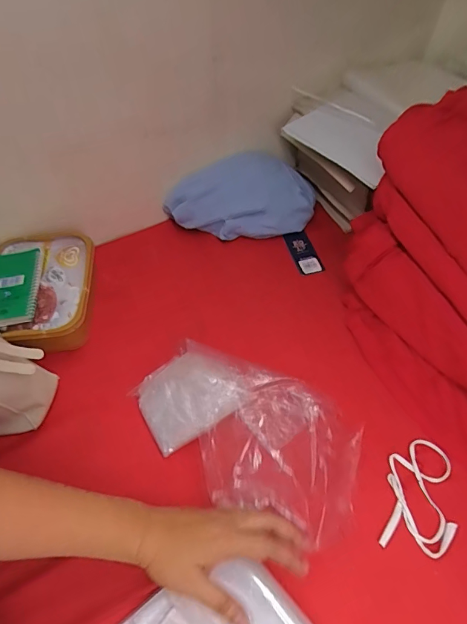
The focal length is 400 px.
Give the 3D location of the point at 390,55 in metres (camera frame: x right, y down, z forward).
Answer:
(0.329, -0.537, 0.849)

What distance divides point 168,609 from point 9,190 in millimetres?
622

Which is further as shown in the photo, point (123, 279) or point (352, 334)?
point (123, 279)

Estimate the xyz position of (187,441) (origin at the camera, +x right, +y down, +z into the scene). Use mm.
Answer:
(-62, 173, 539)

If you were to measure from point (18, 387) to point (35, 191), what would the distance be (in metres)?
0.33

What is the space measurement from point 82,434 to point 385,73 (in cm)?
92.4

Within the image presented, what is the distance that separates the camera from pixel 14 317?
0.59 m

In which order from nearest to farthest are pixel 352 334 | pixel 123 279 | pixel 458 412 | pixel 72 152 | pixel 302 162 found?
1. pixel 458 412
2. pixel 72 152
3. pixel 352 334
4. pixel 123 279
5. pixel 302 162

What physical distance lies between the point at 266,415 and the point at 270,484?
0.12m

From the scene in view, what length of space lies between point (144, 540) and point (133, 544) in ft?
0.04

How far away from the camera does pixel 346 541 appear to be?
1.573 feet

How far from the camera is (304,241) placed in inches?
30.84

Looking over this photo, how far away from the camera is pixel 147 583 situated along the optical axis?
17.93 inches

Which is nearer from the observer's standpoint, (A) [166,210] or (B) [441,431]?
(B) [441,431]

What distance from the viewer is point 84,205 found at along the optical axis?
2.425 feet

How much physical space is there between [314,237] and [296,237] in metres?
0.06

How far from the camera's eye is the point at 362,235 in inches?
24.25

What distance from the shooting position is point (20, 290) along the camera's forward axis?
0.62 m

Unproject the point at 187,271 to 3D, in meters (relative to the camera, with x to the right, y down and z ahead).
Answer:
(-0.087, -0.077, 0.771)

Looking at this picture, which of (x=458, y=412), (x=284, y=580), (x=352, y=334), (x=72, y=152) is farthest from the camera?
(x=352, y=334)

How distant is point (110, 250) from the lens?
773mm

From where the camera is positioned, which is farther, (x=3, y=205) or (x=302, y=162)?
(x=302, y=162)

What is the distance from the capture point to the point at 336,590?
17.78 inches
